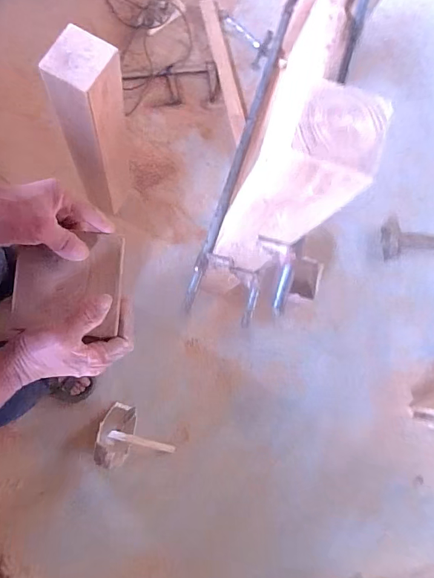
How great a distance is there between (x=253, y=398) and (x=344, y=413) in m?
0.288

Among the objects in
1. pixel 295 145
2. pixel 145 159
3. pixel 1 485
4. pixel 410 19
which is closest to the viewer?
pixel 295 145

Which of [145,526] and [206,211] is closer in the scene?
[145,526]

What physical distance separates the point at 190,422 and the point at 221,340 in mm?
290

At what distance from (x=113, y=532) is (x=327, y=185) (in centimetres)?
115.0

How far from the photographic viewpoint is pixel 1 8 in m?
1.553

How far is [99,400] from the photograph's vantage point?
131.5cm

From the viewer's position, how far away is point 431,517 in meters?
1.381

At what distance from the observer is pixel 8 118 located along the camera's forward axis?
1.401 metres

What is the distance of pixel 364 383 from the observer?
4.682ft

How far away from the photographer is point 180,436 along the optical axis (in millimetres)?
1303

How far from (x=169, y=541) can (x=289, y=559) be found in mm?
331

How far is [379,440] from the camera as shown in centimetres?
135.5

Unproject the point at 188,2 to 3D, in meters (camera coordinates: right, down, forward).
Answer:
(-0.144, -1.265, 1.653)

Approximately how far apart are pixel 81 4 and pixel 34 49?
0.973 feet

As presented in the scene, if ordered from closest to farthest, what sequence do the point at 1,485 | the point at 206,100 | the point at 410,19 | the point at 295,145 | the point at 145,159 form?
1. the point at 295,145
2. the point at 1,485
3. the point at 145,159
4. the point at 206,100
5. the point at 410,19

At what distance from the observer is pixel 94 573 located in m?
1.129

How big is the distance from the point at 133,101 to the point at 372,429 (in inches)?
56.26

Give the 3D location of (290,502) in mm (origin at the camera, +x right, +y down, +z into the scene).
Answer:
(190, 616, 1237)

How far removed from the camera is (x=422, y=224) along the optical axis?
1586 millimetres

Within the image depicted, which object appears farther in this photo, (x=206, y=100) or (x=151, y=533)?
(x=206, y=100)

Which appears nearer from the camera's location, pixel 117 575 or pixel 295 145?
pixel 295 145

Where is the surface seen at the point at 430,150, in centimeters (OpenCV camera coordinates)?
(77.6, -54.1, 163.9)
